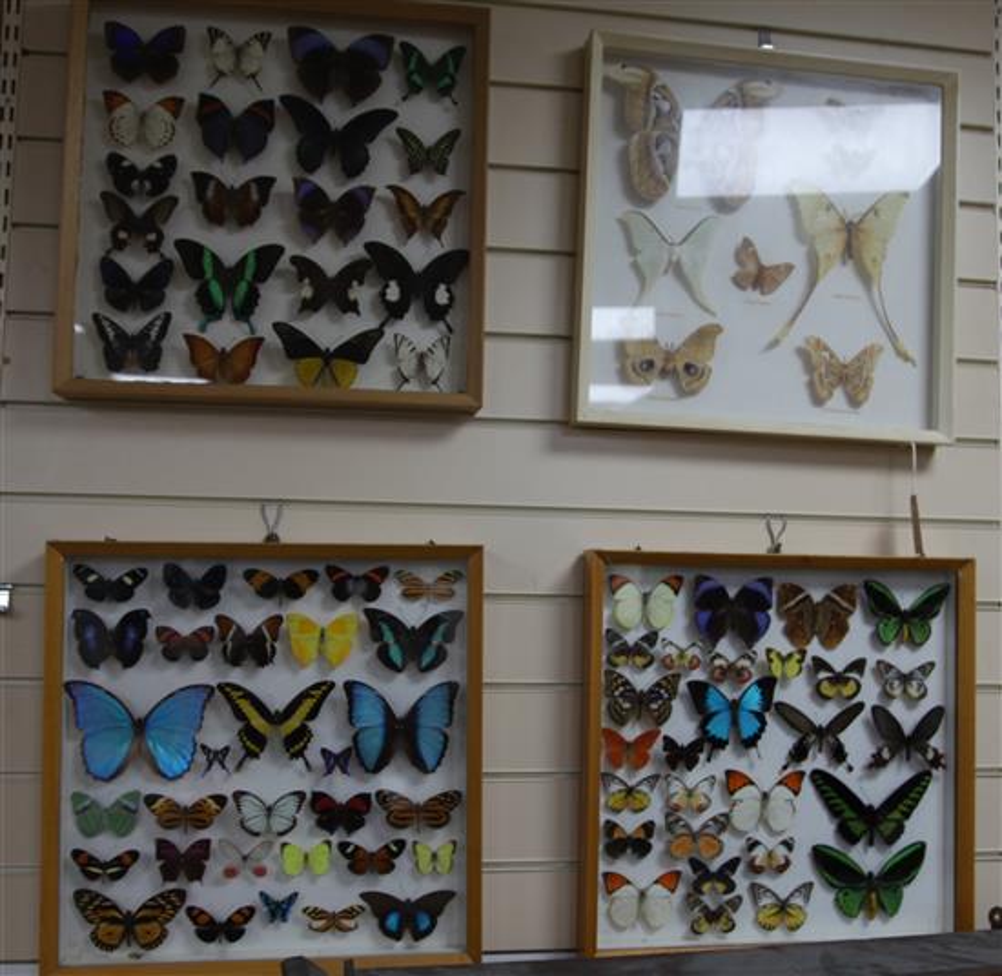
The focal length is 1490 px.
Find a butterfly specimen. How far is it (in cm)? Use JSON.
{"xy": [848, 248], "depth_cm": 136.9}
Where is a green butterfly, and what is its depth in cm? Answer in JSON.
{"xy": [866, 813], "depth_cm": 134.3}
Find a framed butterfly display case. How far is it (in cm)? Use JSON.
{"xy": [259, 754], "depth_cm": 127.4}
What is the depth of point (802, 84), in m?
1.364
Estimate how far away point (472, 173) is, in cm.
130.4
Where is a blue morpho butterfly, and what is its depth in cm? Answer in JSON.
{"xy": [128, 729], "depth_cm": 125.4}
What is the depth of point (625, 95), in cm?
133.4
